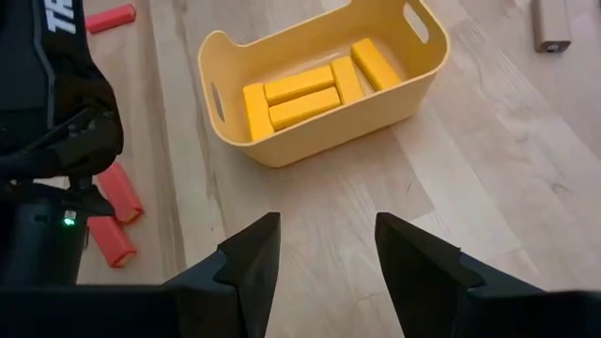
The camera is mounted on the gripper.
1. From the camera, how far is the red block @ 115,245? Measure in mm. A rough figure will do. Reply in plain English.
It's about 296 mm away.
2. From the camera, how far is the yellow tray @ 314,42? Measure in mm. A rough figure will do. Reply in plain English.
It's about 332 mm away.
3. what's the side-to-side gap from the fingers to the red block @ 115,245
Measure in mm. A rough figure will do. Reply in plain English.
I'd say 194 mm left.
4. What vertical jog, in the gripper's own frame, puts the fingertips in line with the yellow tray @ 314,42? Measure in mm. A rough figure will do. Reply in plain English.
Offset is 70 mm up.
5. Which way, up or down in the wrist camera picture, should the jaws move so they point straight at the red block @ 115,245? Reply in plain English.
Down, toward the red block @ 115,245.
